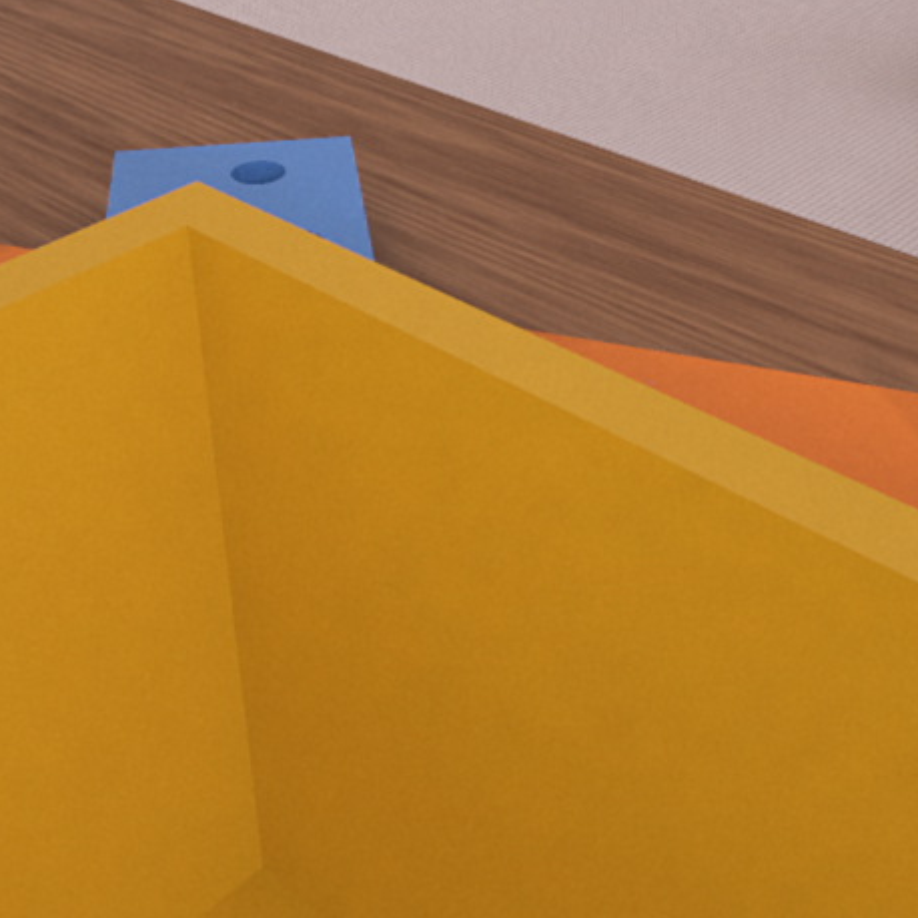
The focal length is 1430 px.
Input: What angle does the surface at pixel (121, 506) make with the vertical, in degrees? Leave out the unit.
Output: 0
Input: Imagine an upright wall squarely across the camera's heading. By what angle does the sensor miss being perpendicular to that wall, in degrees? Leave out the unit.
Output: 53
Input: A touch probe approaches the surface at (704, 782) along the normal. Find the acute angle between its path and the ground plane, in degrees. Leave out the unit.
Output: 0
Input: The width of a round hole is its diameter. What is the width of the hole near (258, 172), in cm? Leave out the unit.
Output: 1.8
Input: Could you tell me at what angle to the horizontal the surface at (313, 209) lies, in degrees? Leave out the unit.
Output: 0
